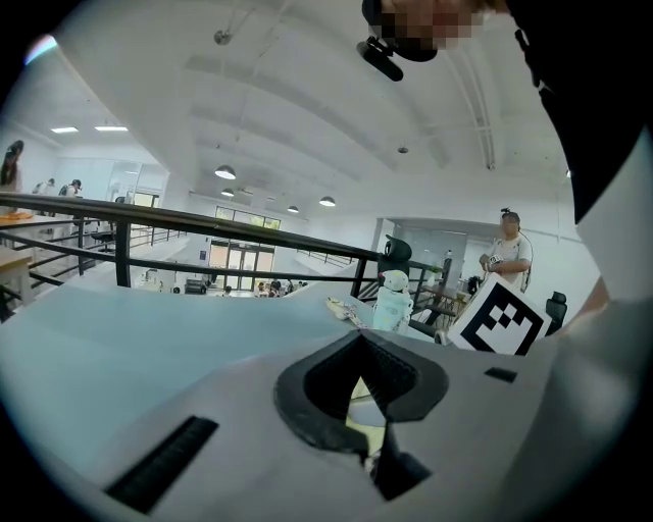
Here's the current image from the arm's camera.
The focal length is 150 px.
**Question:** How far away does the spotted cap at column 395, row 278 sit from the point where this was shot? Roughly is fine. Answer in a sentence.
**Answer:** The z-distance from the camera to the spotted cap at column 395, row 278 is 1 ft.

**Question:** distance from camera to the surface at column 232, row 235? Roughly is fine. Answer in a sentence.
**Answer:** Looking through the camera, the surface at column 232, row 235 is about 2 ft away.

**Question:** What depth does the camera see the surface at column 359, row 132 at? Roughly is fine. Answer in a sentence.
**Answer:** From the viewpoint of this photo, the surface at column 359, row 132 is 10 ft away.

